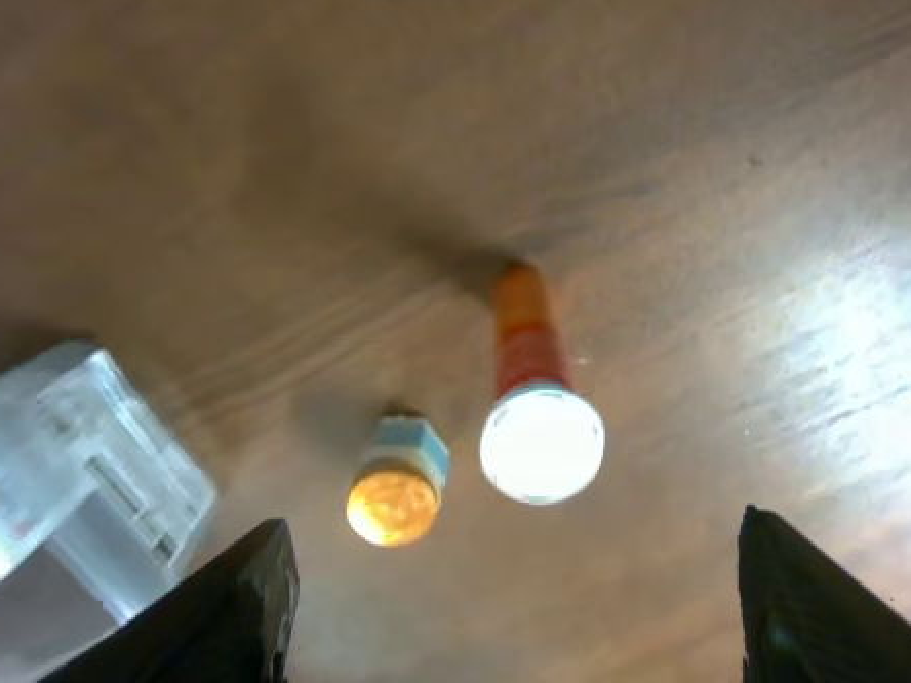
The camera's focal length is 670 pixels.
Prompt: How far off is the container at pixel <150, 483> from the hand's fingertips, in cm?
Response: Approximately 25.4 centimeters.

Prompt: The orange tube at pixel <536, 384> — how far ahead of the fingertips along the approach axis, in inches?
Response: Approximately 3.6 inches.

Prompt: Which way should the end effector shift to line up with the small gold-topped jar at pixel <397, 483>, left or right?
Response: Left.

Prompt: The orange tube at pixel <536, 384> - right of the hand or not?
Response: Yes.

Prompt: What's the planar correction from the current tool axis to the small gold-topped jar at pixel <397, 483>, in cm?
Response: Left by 4.2 centimeters / down by 11.6 centimeters.

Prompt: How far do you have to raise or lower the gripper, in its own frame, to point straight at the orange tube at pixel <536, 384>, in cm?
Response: Down by 2.6 centimeters.

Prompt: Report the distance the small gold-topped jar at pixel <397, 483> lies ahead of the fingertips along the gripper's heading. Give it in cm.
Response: Approximately 16.0 centimeters.

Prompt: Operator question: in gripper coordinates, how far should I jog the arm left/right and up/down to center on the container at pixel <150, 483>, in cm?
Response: Left by 15.3 centimeters / down by 12.1 centimeters.

